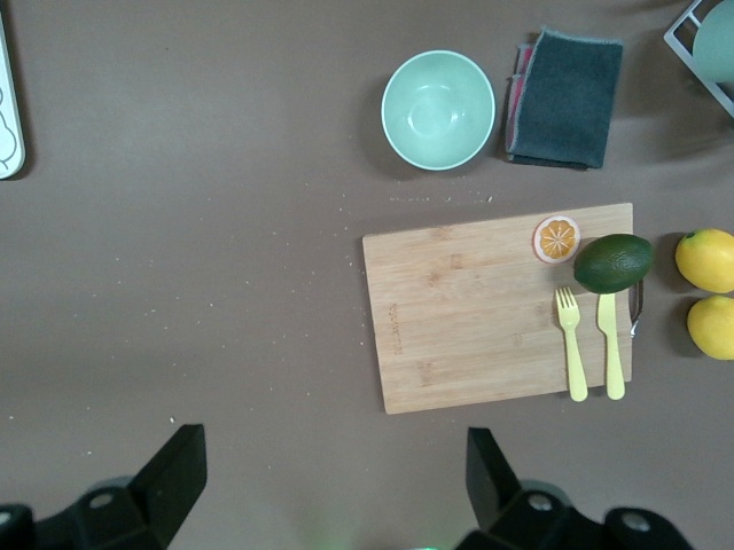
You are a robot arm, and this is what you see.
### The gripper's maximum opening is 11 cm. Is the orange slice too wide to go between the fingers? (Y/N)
N

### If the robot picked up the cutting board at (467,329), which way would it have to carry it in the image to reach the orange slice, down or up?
up

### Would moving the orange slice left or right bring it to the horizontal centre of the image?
left

